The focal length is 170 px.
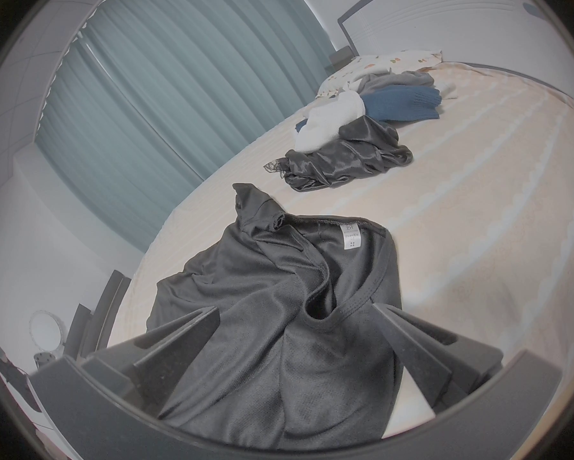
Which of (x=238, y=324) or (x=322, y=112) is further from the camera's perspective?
(x=322, y=112)

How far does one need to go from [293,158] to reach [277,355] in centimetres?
30.1

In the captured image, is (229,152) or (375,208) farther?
(229,152)

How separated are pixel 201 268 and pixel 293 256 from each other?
0.757 feet

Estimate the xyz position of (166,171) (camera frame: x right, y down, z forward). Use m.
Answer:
(-1.231, -0.593, 1.417)

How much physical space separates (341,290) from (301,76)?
1.669 metres

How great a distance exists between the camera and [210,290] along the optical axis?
261mm

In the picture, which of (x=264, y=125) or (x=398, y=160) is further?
(x=264, y=125)

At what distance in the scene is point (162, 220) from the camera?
1774mm

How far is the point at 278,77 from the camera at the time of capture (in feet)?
3.484

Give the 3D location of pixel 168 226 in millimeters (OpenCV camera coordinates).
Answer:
(-819, -20, 999)

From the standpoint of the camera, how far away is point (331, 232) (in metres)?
0.194

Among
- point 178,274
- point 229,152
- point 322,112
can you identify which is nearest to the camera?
point 322,112

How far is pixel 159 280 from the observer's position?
1.570 ft

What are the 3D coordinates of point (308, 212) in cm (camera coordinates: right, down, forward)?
(3.4, -2.8, 25.7)

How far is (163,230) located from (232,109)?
1.128 m

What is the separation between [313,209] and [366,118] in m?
0.168

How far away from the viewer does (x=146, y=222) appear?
1.749m

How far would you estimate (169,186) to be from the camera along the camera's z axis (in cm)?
153.2

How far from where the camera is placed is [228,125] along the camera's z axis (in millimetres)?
1268

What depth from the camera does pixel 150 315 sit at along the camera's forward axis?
0.352 metres

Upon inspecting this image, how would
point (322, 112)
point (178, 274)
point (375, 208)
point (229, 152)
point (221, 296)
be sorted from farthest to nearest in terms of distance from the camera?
point (229, 152)
point (178, 274)
point (322, 112)
point (221, 296)
point (375, 208)

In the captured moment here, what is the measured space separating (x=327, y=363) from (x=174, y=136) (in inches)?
72.01
